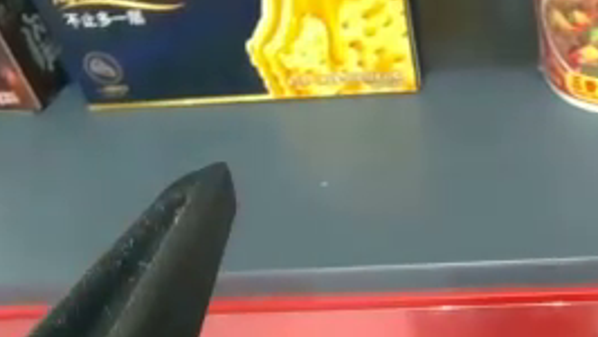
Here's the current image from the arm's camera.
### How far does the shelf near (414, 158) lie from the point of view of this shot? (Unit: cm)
Approximately 30.2 cm.

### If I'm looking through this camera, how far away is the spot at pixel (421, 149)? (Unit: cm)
Approximately 30.6 cm.

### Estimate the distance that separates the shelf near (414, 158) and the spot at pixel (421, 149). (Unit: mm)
Approximately 7 mm.

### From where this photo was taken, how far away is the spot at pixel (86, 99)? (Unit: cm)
Approximately 37.0 cm.

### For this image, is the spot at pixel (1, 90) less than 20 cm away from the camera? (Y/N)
N.

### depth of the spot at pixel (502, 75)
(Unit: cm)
Approximately 33.4 cm.

